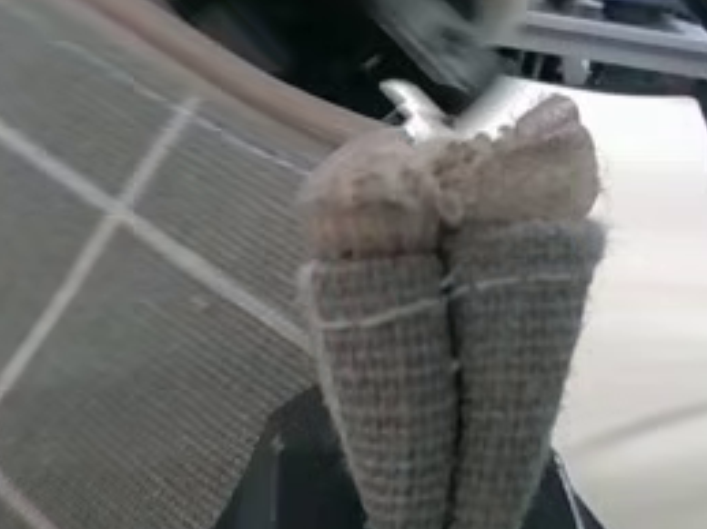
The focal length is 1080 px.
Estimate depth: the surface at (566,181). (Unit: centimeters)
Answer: 6.6 cm.
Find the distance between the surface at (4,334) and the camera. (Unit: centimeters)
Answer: The surface at (4,334) sits about 14.3 cm away.
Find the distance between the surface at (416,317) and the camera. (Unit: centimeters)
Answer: Roughly 6.2 cm.
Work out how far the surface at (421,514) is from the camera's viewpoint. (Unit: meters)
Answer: It's 0.063 m away.
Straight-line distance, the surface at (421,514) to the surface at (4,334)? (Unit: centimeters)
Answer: They're about 9.6 cm apart.
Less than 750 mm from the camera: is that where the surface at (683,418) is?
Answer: Yes.
